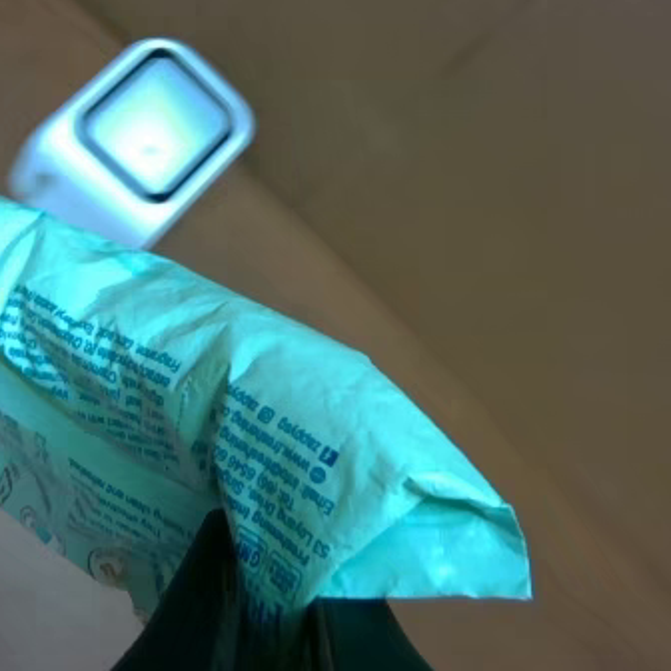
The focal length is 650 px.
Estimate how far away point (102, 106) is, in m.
0.379
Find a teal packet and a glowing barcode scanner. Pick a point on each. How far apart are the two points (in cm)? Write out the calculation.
Teal packet: at (174, 408), depth ≈ 9.0 cm
Glowing barcode scanner: at (124, 154), depth ≈ 38.1 cm
Difference in the image plane ≈ 13.1 cm
Depth difference = 38.1 - 9.0 = 29.1 cm
Straight-line distance = sqrt(difference in the image plane^2 + depth difference^2) = sqrt(13.1^2 + 29.1^2) = 31.9 cm
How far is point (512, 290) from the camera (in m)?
0.467
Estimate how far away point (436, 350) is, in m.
0.544
